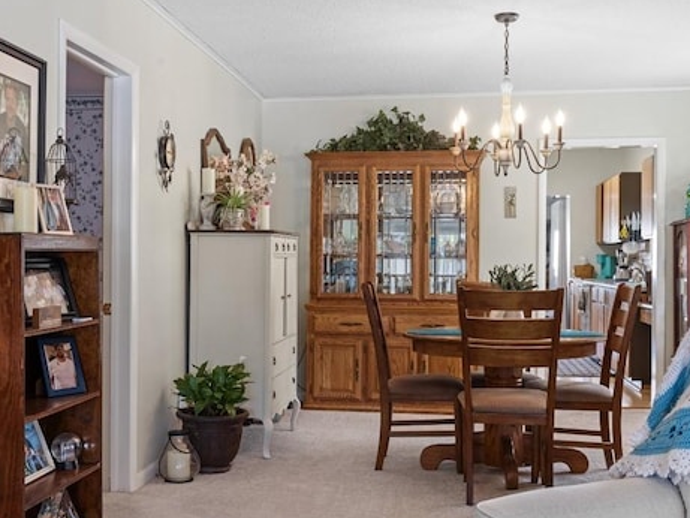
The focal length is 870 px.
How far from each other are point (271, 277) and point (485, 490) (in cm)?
173

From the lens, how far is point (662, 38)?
5.37 m

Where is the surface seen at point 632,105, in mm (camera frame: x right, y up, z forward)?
(2261, 1210, 7012)

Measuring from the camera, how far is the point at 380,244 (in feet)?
22.6

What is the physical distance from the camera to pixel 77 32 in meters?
3.63

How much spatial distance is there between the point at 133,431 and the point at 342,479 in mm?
1107

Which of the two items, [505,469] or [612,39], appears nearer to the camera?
[505,469]

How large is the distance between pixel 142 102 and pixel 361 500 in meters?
2.26

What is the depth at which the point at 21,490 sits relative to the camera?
2647 mm

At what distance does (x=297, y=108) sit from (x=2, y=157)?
4500mm

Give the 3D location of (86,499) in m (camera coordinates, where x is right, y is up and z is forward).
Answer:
(-0.99, -0.92, 3.29)

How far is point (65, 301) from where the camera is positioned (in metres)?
3.21

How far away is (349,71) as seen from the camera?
20.5 ft

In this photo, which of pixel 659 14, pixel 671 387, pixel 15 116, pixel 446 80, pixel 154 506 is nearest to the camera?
pixel 671 387

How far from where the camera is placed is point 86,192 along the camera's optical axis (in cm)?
585

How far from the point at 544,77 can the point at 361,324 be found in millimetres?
2286

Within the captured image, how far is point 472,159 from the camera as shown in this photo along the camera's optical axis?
683 cm

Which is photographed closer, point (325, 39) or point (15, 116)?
point (15, 116)

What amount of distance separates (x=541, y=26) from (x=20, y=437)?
3.70 meters

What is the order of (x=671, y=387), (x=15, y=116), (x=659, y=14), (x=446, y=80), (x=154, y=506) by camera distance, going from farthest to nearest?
(x=446, y=80) → (x=659, y=14) → (x=154, y=506) → (x=15, y=116) → (x=671, y=387)

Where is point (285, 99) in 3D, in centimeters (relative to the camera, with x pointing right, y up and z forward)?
(-50, 134, 733)

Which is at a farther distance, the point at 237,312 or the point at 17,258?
the point at 237,312

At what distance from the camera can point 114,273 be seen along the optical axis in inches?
168
